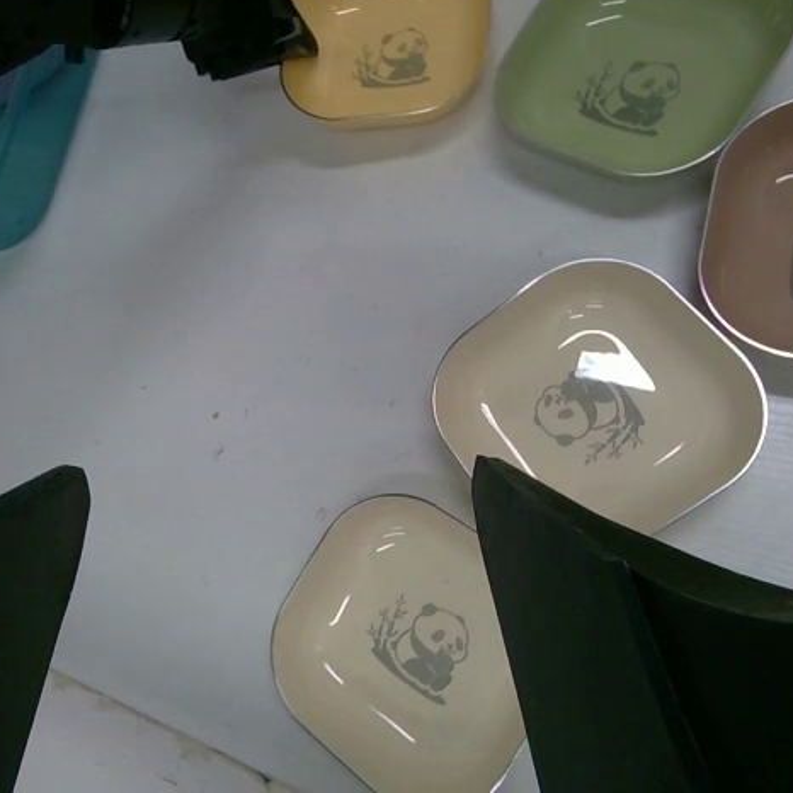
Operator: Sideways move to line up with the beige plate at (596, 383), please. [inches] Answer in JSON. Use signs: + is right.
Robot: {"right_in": 6.8}
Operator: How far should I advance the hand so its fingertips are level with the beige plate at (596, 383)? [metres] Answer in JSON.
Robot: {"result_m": 0.164}
